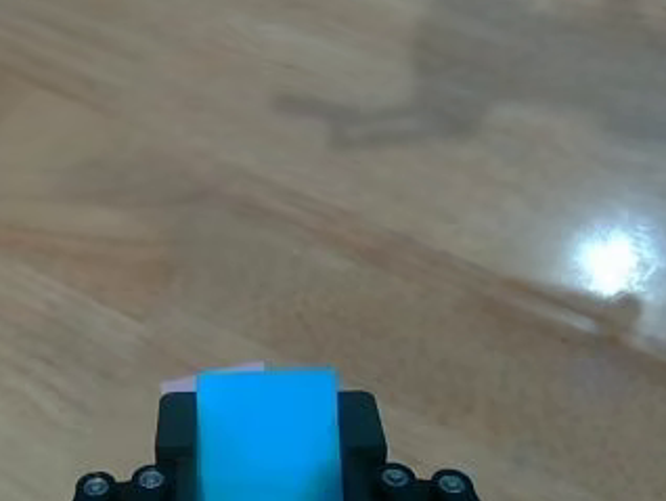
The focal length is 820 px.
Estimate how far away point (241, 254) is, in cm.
31.7
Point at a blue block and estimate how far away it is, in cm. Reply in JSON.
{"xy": [271, 453], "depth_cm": 16.2}
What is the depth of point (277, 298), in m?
0.31
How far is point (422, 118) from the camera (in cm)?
34.1
